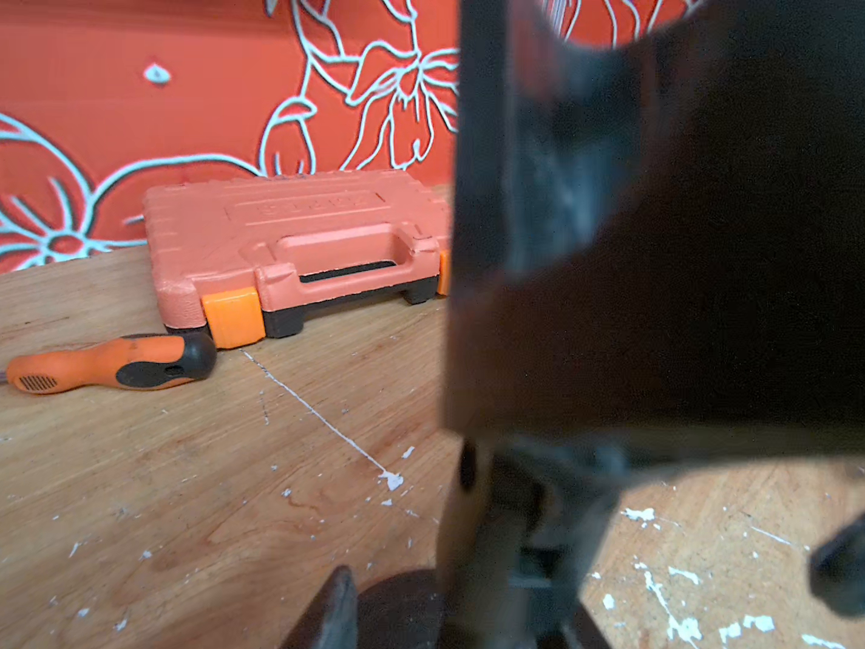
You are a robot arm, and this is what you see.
### When the orange tool case at (x=260, y=249) is dragged toward the photo's centre, which side of it trails, right or left?
Left.

### To drag the orange tool case at (x=260, y=249) toward the centre of the photo, which way should it be pulled, right or left?
Right.

